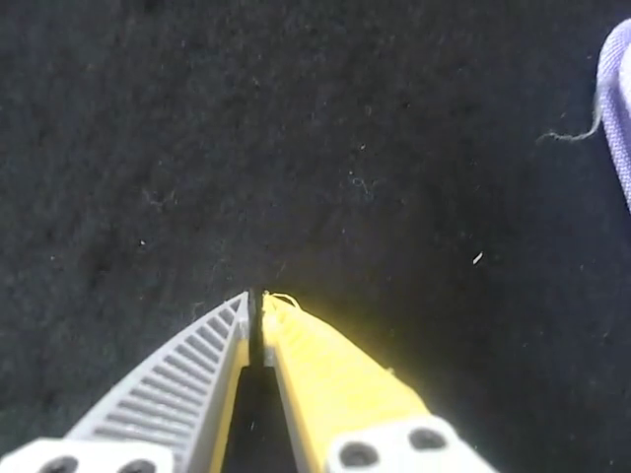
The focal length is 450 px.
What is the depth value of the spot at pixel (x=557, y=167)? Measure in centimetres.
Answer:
About 15.8 centimetres.
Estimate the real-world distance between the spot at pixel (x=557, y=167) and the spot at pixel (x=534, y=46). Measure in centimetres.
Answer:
About 4.4 centimetres.
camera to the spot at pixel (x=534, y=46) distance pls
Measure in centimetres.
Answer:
About 16.0 centimetres.
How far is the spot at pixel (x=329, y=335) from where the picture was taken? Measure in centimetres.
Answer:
About 11.2 centimetres.
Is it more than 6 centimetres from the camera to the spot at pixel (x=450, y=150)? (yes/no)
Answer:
Yes.
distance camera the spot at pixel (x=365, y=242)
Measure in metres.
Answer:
About 0.148 metres.
